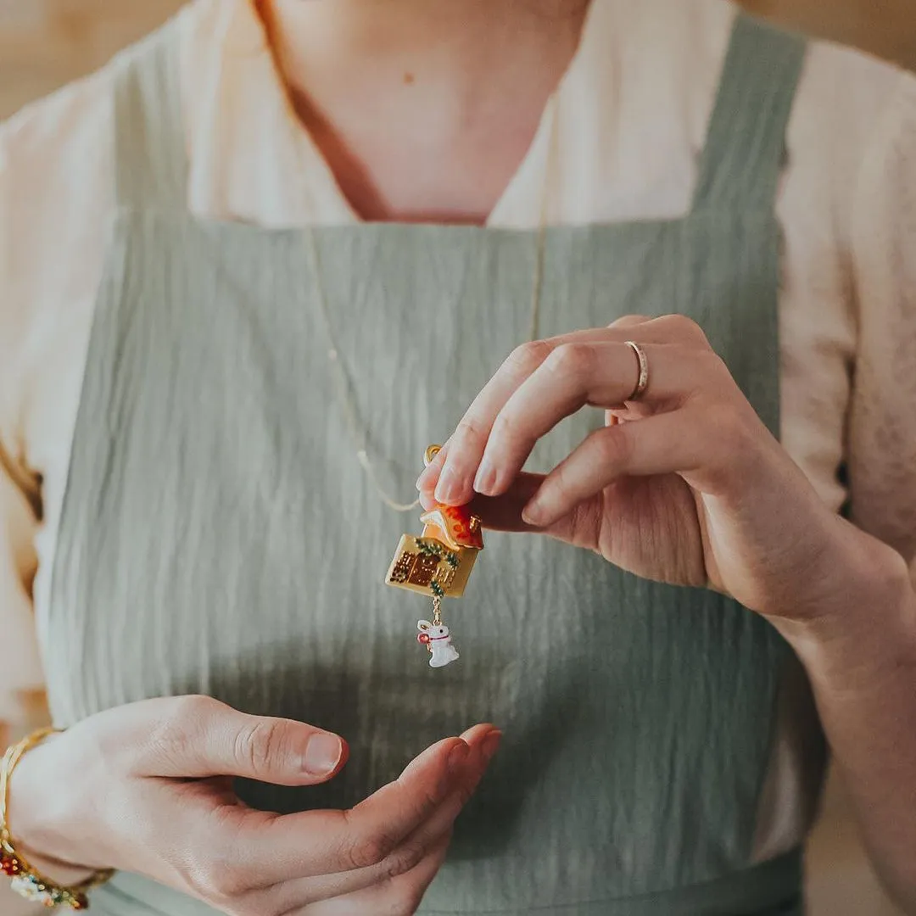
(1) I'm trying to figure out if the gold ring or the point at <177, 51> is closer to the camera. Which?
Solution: The gold ring, by the look of it.
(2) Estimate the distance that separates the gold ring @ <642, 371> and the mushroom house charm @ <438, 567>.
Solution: Looks like 9.4 centimeters.
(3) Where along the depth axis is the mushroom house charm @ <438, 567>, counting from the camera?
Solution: Maybe 47.3 centimeters.
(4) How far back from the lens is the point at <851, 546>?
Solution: That's 47.7 centimeters.
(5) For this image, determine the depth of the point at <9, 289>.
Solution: Depth: 54.6 centimeters.
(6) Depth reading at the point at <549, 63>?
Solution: I'd estimate 56.1 centimeters.
